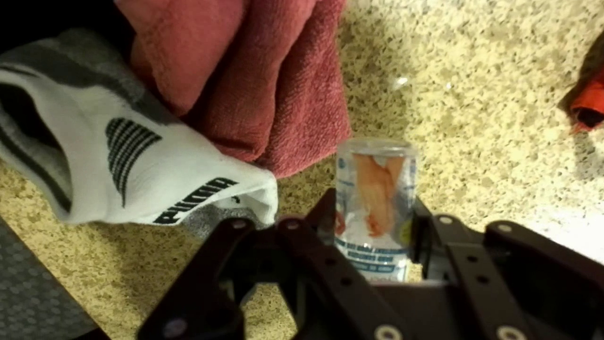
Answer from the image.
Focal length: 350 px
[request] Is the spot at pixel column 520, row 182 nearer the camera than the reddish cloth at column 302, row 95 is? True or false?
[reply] False
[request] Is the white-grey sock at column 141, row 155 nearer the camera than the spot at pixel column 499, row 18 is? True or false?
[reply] True
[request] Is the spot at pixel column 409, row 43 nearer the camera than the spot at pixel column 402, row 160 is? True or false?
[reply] False
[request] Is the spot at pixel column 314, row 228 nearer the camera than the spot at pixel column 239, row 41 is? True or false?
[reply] True
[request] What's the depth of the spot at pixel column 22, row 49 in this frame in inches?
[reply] 5.4 inches
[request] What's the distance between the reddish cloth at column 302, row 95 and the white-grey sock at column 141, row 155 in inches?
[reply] 3.5 inches
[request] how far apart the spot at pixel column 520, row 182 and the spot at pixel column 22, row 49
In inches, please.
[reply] 11.2 inches
